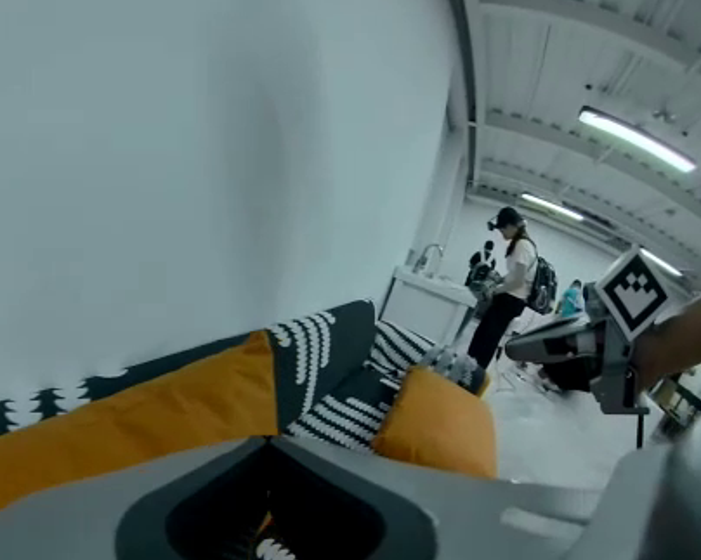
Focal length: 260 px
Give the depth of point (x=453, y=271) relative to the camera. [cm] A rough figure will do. I'd say 518 centimeters.
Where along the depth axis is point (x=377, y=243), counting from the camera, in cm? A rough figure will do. Its depth is about 120 centimeters.
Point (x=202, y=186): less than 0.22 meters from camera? Nope
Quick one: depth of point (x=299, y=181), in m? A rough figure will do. The depth is 0.57 meters.
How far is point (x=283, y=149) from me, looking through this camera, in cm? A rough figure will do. It's about 50 centimeters away.
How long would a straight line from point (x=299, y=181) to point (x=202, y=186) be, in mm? roughly 255 millimeters
